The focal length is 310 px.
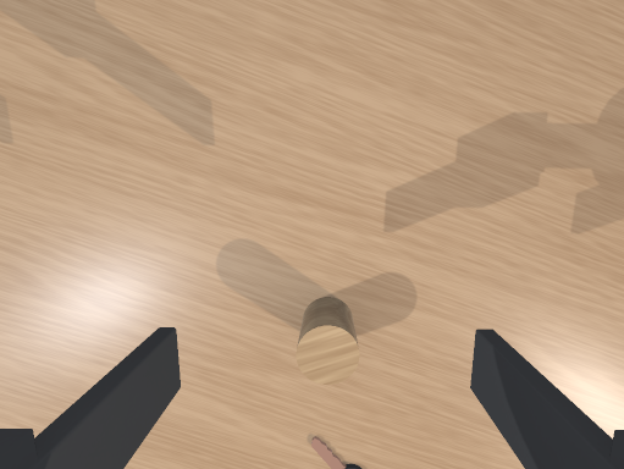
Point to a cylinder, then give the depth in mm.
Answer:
(327, 342), 158 mm

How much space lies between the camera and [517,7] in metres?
0.166

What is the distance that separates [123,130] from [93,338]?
0.445 ft

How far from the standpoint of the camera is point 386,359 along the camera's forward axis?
0.202 m

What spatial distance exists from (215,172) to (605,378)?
28.8 centimetres

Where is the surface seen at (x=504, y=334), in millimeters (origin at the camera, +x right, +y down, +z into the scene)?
(127, 65, 195)

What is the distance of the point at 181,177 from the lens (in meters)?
0.191

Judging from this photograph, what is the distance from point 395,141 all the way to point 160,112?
14.0 cm

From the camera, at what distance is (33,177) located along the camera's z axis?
0.643 feet

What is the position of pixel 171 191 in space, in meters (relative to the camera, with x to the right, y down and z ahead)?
(-0.085, -0.027, 0.193)

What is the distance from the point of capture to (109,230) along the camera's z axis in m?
0.199

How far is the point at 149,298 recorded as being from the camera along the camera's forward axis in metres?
0.204

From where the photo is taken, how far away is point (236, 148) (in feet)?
0.612

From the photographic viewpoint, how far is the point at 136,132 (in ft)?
0.618

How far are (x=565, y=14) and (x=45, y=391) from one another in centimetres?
40.0

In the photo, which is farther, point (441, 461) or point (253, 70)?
point (441, 461)
